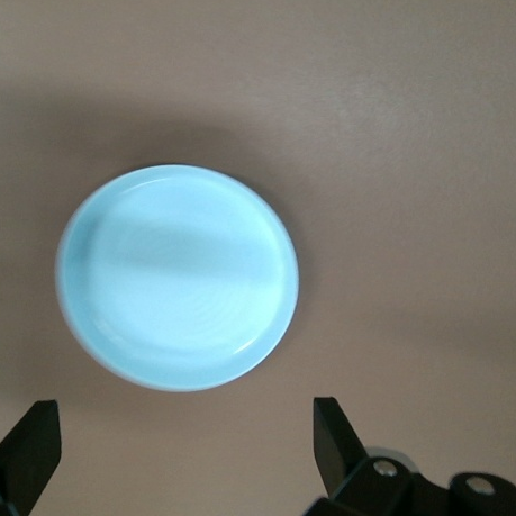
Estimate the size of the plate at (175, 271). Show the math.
True size ≈ 19.0 cm
Edges: (56, 278), (297, 278)
Size in pixels = 297 - 56 = 241 px
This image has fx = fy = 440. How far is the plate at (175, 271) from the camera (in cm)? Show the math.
Distance = focal length · true size / size in pixels = 440 · 19.0 / 241 = 34.7 cm
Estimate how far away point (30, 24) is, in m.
0.301
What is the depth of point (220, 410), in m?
0.381
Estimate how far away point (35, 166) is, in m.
0.329
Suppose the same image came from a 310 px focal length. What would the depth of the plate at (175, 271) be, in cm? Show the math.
Distance = focal length · true size / size in pixels = 310 · 19.0 / 241 = 24.4 cm
